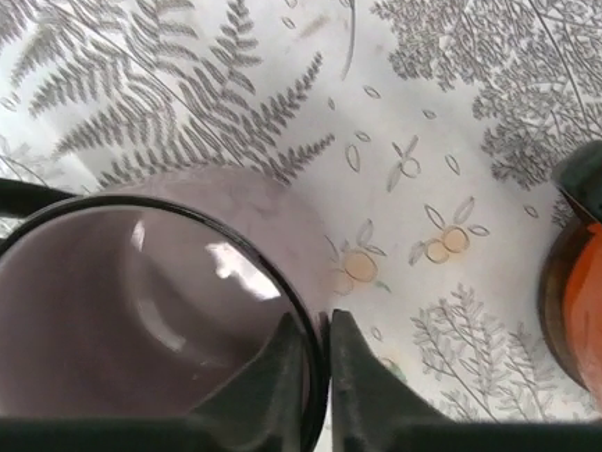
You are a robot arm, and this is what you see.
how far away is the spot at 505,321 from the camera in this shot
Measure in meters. I'd estimate 0.203 meters.
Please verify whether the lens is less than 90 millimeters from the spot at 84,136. No
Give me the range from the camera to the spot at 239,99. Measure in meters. That's 0.201 meters.
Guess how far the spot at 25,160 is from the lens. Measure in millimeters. I'd say 221 millimeters.
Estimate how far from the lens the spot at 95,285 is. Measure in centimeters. The camera is 17.0 centimeters from the spot at 95,285.
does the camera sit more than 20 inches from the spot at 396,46 No
